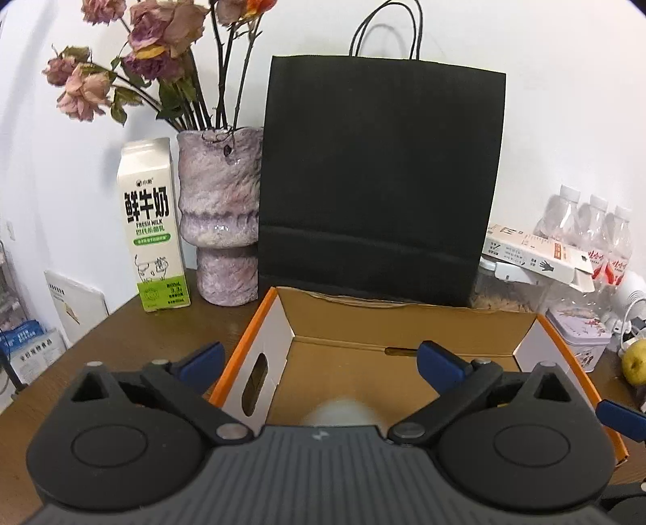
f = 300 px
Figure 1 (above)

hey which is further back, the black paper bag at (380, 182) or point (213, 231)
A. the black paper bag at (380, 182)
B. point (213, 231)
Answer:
B
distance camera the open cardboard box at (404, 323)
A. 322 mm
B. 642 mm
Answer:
A
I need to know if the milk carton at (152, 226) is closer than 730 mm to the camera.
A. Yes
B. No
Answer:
A
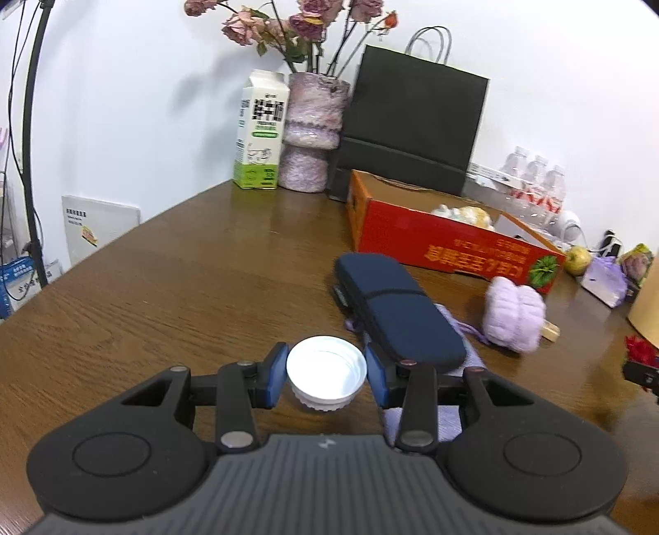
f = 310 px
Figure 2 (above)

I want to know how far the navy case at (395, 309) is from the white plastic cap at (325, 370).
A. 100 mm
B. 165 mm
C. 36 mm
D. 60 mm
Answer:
A
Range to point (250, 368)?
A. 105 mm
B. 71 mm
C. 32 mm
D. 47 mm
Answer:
A
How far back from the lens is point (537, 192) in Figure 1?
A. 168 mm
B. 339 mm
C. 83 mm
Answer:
B
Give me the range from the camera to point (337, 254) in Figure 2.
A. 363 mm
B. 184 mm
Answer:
A
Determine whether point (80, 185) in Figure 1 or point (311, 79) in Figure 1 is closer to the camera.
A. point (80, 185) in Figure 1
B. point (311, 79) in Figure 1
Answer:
B
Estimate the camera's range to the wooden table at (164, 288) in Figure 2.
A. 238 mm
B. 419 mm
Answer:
A
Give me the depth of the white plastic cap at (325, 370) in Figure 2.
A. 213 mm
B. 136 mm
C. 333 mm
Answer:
B
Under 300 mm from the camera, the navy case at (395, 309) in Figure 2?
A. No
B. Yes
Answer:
B
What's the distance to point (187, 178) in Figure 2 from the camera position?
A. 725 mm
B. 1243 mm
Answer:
A
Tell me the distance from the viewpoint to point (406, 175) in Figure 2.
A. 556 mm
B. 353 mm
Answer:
A
